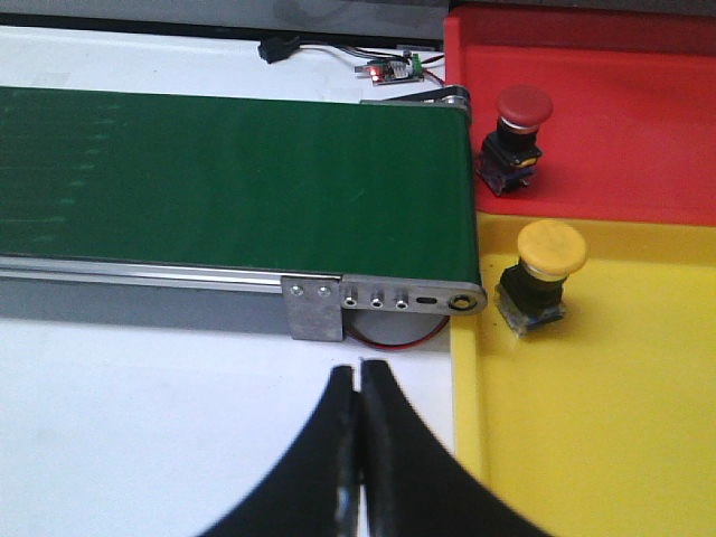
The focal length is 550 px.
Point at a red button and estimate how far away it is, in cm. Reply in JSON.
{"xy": [523, 105], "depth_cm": 37.6}
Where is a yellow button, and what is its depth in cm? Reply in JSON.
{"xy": [550, 246], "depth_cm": 30.6}
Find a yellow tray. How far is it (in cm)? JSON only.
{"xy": [585, 416], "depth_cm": 32.6}
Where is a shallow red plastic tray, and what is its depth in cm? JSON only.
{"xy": [628, 140], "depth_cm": 46.5}
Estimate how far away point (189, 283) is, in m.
0.314
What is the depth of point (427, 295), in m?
0.304
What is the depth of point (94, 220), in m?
0.325
